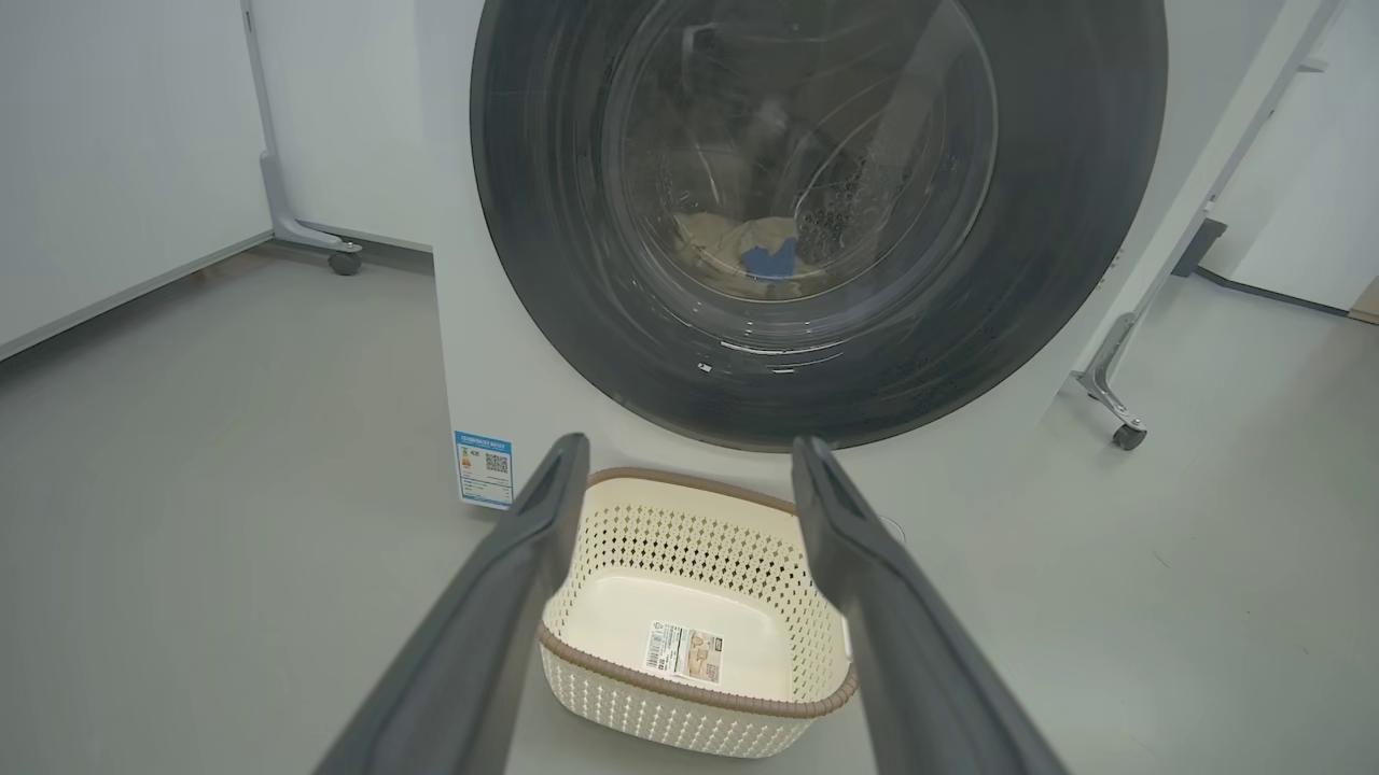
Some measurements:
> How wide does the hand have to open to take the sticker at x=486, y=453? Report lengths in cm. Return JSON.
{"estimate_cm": 6.4}
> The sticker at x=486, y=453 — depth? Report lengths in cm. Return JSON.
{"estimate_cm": 60.0}
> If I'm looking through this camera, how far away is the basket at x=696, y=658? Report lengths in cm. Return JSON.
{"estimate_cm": 54.6}
